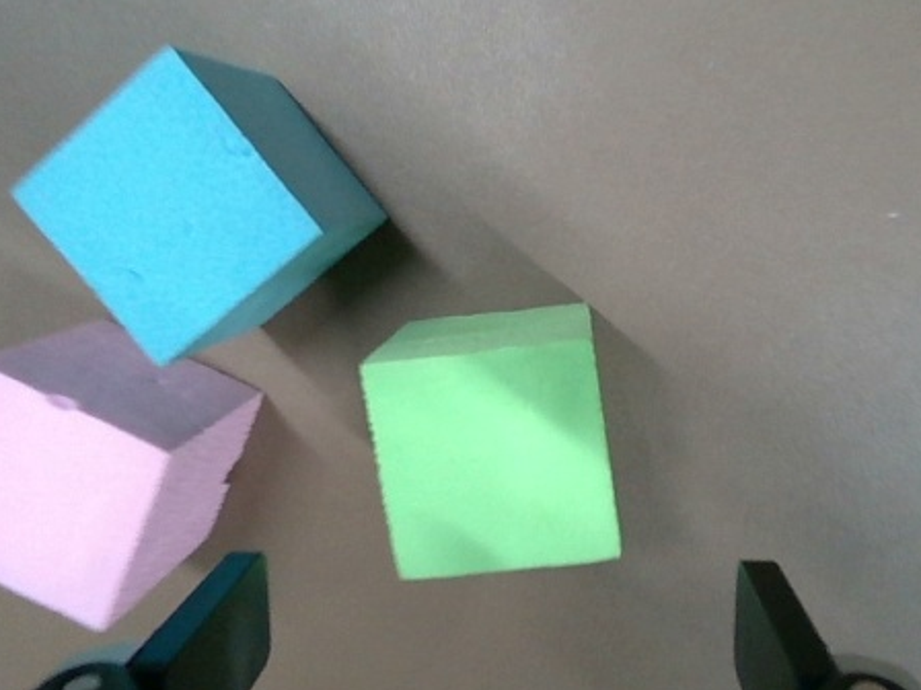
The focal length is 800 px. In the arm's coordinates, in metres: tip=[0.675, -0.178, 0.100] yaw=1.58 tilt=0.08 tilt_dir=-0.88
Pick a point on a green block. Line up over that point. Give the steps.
Green block: at (490, 442)
Going straight down, the gripper lands at: (524, 515)
Error right in the picture ≈ -0.008 m
Error up in the picture ≈ 0.020 m
Picture right, in the arm's axes = (cos(yaw), sin(yaw)) = (cos(1.58), sin(1.58)) = (-0.009, 1.000)
Picture up, in the arm's axes = (-sin(yaw), cos(yaw)) = (-1.000, -0.009)
Move = error right × picture right + error up × picture up = -0.008 × (-0.009, 1.000) + 0.020 × (-1.000, -0.009) = (-0.020, -0.008) m
Goal = tip + move = (0.675, -0.178) + (-0.020, -0.008) = (0.655, -0.186) m
Length of the move = √((-0.020)² + (-0.008)²) = 0.022 m
Already lined up (within 0.02 m)? 0.022 ≥ 0.02, so no
